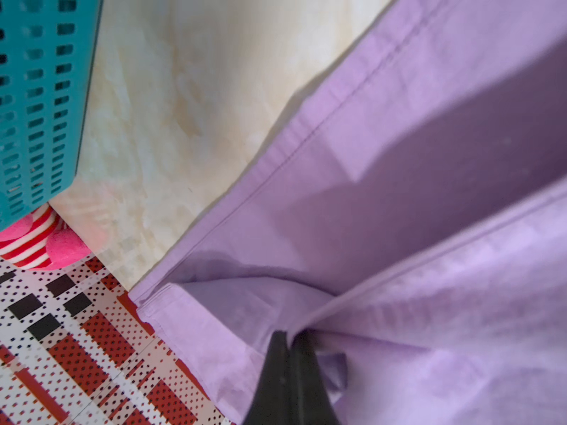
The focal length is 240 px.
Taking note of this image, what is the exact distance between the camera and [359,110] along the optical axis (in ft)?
0.268

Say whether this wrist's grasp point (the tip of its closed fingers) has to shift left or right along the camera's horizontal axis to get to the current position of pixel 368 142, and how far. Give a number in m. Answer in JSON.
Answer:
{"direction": "right", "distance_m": 0.029}

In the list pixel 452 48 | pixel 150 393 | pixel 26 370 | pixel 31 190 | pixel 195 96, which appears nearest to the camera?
pixel 452 48

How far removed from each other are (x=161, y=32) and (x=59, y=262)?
0.282 m

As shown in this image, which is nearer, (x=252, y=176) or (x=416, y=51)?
(x=416, y=51)

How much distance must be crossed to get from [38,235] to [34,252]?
0.056 ft

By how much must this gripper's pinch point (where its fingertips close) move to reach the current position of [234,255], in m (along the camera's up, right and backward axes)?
(0.024, -0.032, -0.056)

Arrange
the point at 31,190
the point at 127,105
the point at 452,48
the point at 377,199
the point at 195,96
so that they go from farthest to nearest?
the point at 31,190
the point at 127,105
the point at 195,96
the point at 377,199
the point at 452,48

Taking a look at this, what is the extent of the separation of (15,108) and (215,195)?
100 mm

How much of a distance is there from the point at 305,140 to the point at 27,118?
0.477 ft

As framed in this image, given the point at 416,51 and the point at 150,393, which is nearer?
the point at 416,51

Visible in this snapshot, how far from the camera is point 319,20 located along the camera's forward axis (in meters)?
0.076

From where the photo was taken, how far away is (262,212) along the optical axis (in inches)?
4.90

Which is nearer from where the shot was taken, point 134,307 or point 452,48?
point 452,48

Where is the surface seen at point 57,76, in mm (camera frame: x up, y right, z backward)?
(64, -114, -121)

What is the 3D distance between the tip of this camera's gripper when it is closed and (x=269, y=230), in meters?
0.052

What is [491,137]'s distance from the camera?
6.7 centimetres

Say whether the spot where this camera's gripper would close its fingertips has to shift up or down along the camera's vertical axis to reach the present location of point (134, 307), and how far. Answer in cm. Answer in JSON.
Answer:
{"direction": "down", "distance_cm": 7.2}

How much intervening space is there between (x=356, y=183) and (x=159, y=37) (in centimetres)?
10.8

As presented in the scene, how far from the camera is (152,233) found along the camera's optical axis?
7.47 inches

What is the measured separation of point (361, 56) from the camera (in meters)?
0.075

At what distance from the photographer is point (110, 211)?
208 mm

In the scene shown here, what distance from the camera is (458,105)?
0.222 ft

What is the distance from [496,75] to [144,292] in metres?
0.294

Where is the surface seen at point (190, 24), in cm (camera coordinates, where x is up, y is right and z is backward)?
(7.3, -3.9, -9.9)

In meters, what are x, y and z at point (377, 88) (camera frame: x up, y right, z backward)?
(0.037, 0.030, -0.076)

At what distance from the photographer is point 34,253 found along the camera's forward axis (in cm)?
25.6
